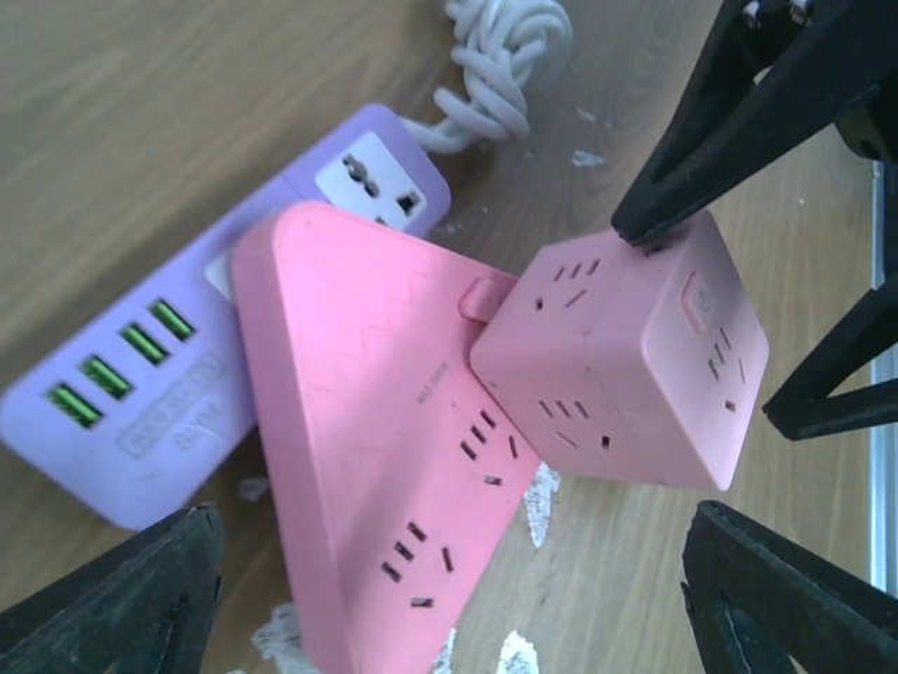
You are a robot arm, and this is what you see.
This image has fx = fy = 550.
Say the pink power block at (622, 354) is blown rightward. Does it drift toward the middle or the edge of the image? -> the edge
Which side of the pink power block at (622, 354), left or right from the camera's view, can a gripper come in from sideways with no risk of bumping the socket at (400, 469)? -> right
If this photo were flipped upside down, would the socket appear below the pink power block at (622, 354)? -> no
